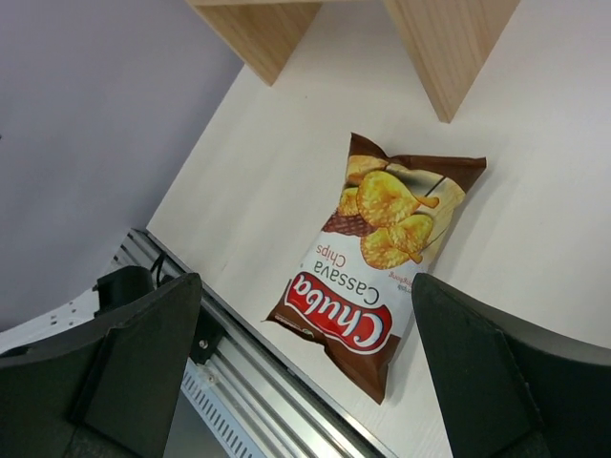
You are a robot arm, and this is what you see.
| sensor-to-metal rail at (239, 382) distance | 53.0 cm. |
| greater camera distance (the spot at (43, 80), the spot at (102, 281)) | The spot at (43, 80). |
| depth to the spot at (584, 339) | 33.7 cm. |
